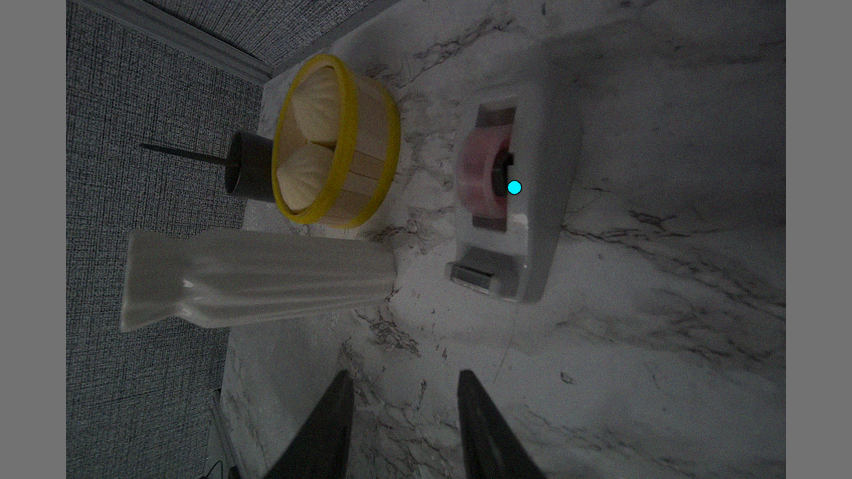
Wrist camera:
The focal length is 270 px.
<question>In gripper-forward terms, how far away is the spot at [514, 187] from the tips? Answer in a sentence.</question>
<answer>Ignoring sideways offset, the spot at [514, 187] is ahead of the fingertips along the tool axis by 7.6 centimetres.</answer>
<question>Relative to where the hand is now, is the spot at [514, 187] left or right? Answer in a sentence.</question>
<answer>For alignment with the spot at [514, 187], the direction of travel is right.</answer>
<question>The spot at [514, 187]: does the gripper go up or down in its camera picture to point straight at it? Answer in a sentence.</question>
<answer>In the camera picture, the vertical way to aim at the spot at [514, 187] is up.</answer>
